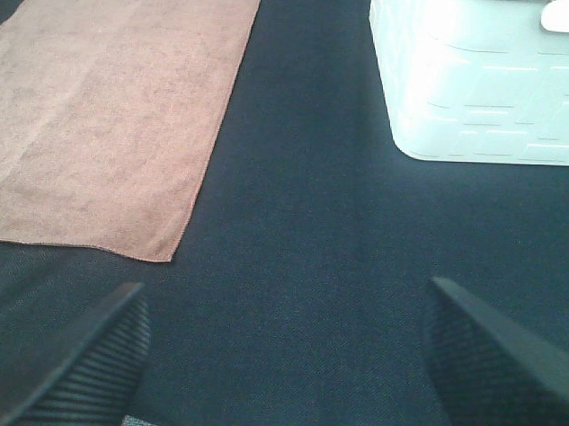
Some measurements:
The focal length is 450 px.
[request] Pixel (137,167) is how far from the camera? Reply in plain English.
[reply] Roughly 0.460 m from the viewpoint.
[request] Please tell me whether pixel (84,397) or pixel (200,187) is farther from the camera. Reply in plain English.
[reply] Pixel (200,187) lies farther out.
[request] In terms of distance to the camera, which is greater: pixel (256,156) or pixel (148,267)? Reply in plain English.
[reply] Pixel (256,156) is deeper.
[request] How much distance separates the camera from pixel (288,364)? Reply in plain English.
[reply] The camera is 0.351 m from pixel (288,364).
[request] Checking: how far is pixel (148,267) from pixel (200,187)? Reply in plain English.
[reply] Best guess: 0.097 m.
[request] Find out if pixel (493,295) is farther than 0.2 m from the camera
[reply] Yes.
